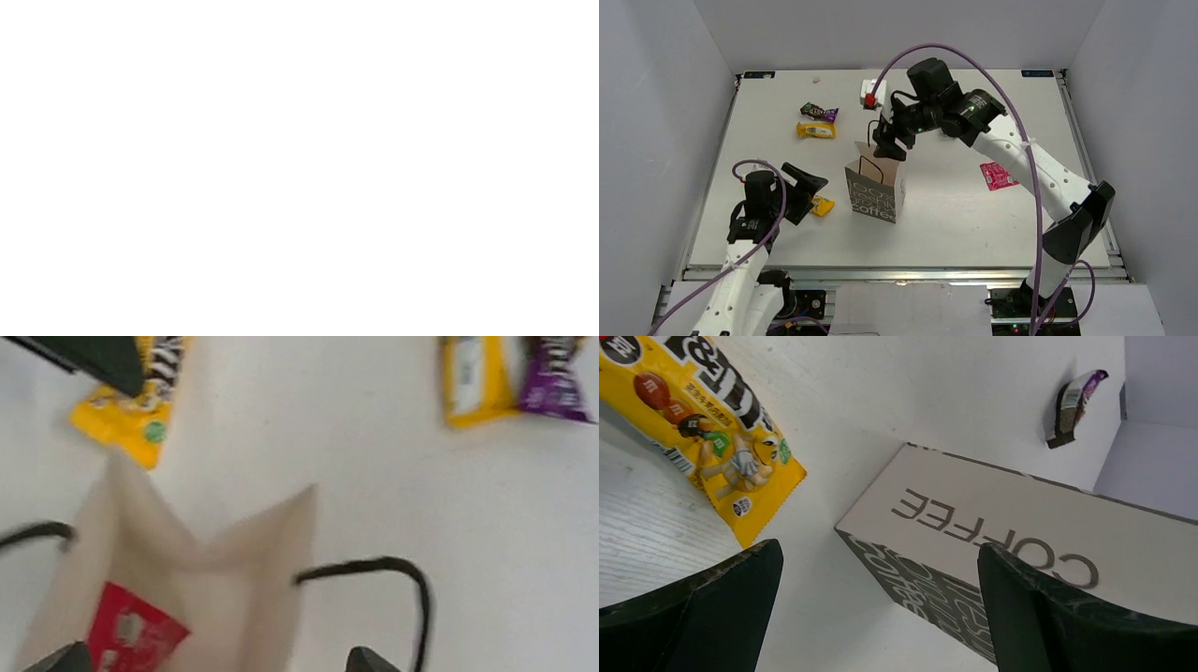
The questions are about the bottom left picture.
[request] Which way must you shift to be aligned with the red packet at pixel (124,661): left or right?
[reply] left
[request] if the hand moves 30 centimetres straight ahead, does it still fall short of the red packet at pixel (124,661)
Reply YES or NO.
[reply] NO
